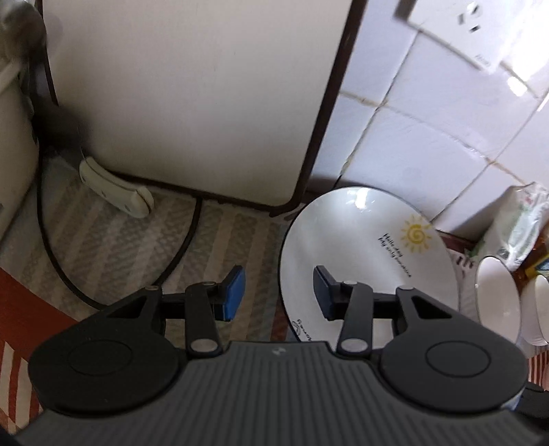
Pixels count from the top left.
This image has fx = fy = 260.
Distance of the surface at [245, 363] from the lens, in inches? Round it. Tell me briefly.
Estimated at 2 in.

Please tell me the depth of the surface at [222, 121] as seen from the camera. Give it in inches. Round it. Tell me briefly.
7 in, roughly.

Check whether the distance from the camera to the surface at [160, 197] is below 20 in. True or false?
true

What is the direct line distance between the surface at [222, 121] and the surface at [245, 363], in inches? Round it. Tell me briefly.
Estimated: 7 in.

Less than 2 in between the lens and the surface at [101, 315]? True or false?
false

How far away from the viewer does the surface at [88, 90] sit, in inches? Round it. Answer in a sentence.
The camera is 6 in from the surface at [88, 90].

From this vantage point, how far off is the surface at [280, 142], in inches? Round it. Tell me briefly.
Somewhere near 8 in.

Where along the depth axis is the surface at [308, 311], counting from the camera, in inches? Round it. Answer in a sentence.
The camera is 8 in from the surface at [308, 311].

